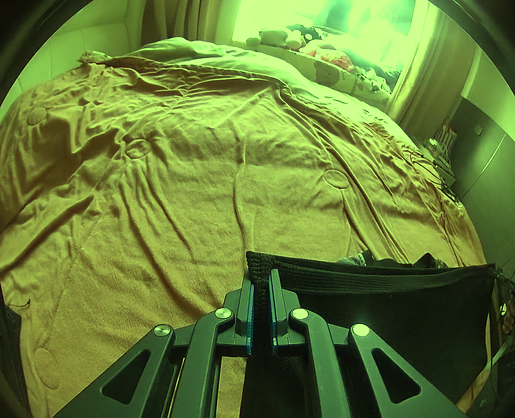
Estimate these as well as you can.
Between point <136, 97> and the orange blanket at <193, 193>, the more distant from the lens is point <136, 97>.
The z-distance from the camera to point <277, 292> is 0.091 metres.
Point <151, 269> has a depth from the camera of 0.206 metres.
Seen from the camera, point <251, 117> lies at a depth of 0.449 metres.
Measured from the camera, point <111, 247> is 0.206 metres away.
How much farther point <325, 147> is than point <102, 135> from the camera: 0.162 metres.
